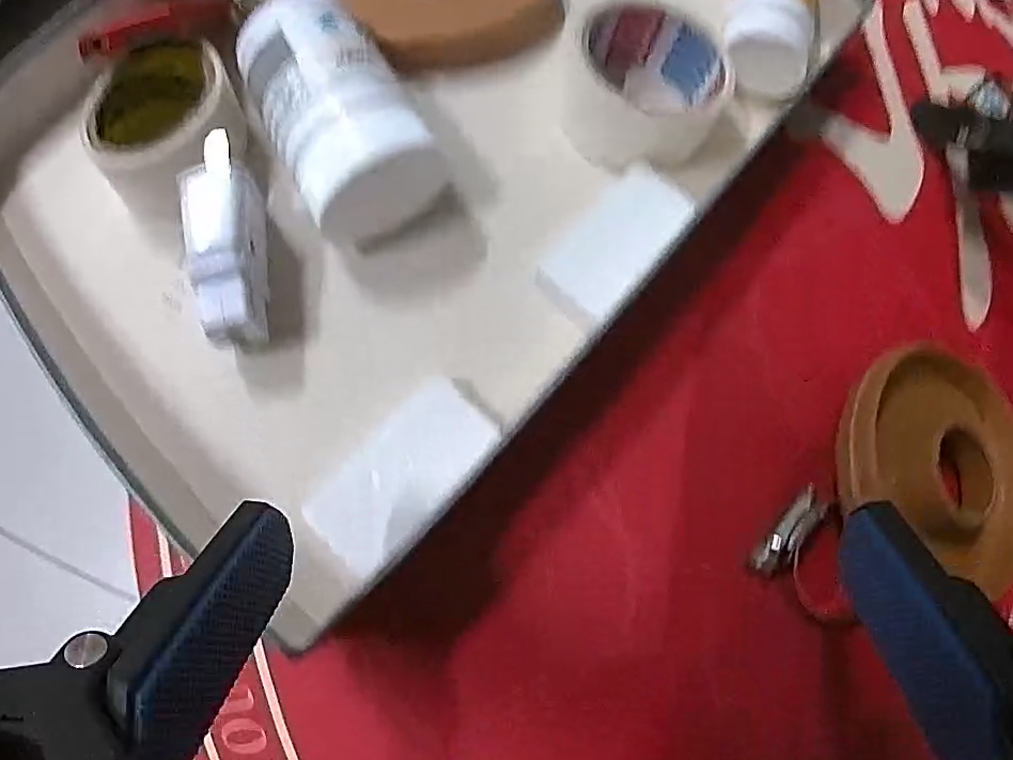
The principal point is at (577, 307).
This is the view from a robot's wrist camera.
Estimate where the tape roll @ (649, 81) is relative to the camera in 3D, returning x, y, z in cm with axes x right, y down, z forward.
(2.9, -8.3, 21.5)
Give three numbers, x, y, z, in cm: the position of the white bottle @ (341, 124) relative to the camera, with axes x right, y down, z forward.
(-5.4, -4.8, 14.8)
